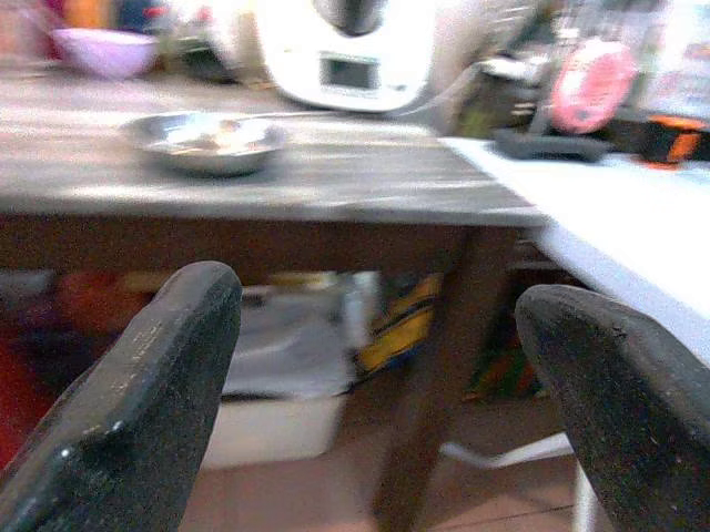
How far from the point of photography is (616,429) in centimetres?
7.3

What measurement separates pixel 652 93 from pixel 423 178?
62.0 centimetres

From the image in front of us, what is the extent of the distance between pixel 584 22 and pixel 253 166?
638mm

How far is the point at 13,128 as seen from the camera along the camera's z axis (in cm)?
48.9

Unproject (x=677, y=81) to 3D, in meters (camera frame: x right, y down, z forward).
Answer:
(0.583, -0.339, 0.823)

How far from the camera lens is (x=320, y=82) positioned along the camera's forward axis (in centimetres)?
73.8

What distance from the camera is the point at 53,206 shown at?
0.360 metres

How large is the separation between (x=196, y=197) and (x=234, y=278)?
326 mm

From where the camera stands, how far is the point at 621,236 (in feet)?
1.532

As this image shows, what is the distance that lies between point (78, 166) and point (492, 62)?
2.455 ft

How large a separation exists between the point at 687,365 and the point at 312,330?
916 millimetres

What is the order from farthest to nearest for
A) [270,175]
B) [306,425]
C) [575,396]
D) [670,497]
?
[306,425], [270,175], [575,396], [670,497]

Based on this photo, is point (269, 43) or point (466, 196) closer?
point (466, 196)

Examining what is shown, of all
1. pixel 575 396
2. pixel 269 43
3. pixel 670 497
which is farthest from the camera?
pixel 269 43

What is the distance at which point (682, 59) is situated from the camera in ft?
2.626

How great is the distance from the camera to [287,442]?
0.964m

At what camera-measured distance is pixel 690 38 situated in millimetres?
788

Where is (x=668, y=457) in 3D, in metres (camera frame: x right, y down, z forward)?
(0.043, 0.027, 0.062)

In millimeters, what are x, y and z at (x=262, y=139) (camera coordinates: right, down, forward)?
(-105, -137, 488)

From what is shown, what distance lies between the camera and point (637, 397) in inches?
2.67

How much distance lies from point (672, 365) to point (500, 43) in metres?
0.973

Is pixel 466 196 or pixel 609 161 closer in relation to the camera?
pixel 466 196
